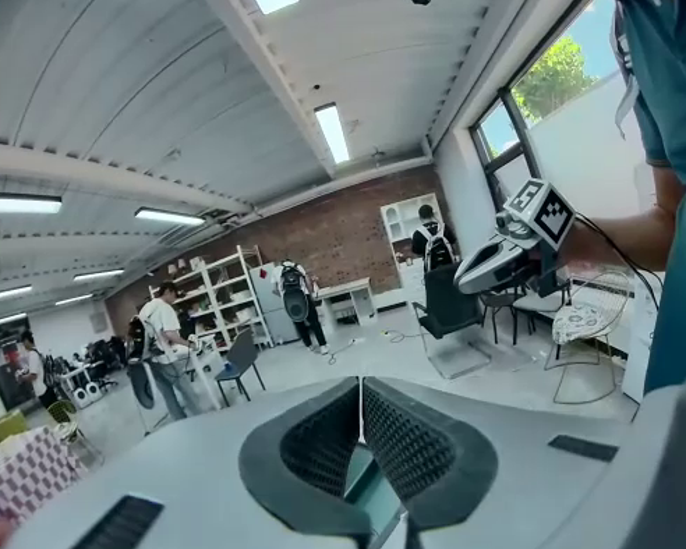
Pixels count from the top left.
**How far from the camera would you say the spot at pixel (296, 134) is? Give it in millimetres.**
7526 millimetres.

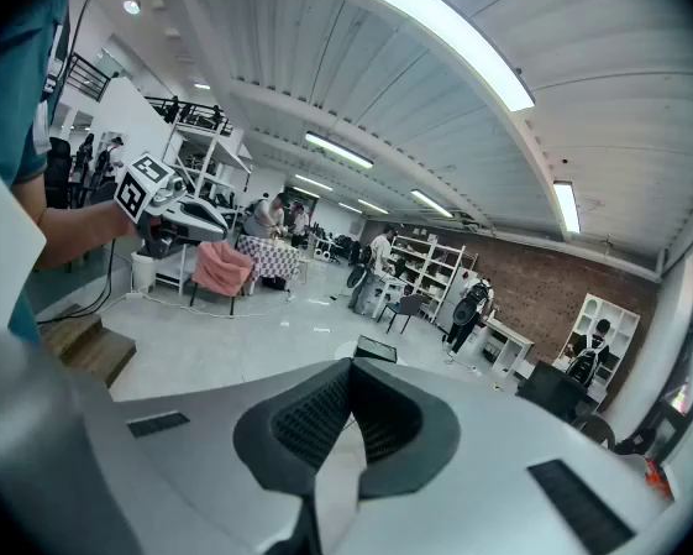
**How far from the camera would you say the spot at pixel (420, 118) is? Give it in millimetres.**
5003 millimetres.

